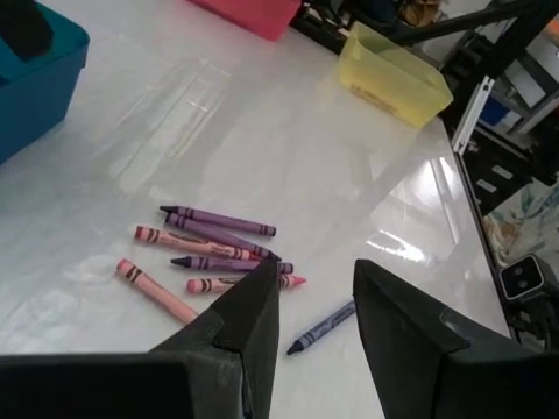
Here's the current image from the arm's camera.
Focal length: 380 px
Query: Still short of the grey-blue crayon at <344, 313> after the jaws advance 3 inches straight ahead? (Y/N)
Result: Y
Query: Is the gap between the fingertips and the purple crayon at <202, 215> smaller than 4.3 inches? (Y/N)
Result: N
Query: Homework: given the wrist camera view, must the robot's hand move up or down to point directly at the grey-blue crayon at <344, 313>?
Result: It's down.
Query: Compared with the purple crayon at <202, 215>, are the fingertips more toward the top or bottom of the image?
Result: The fingertips are closer to the bottom edge than the purple crayon at <202, 215>.
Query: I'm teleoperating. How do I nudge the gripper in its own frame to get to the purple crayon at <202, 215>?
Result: Move 2.7 inches to the left, 1.6 inches down and 6.5 inches forward.
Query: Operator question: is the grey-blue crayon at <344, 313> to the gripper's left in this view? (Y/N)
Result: N
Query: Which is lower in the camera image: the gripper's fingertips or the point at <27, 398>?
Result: The point at <27, 398> is lower in the camera image.
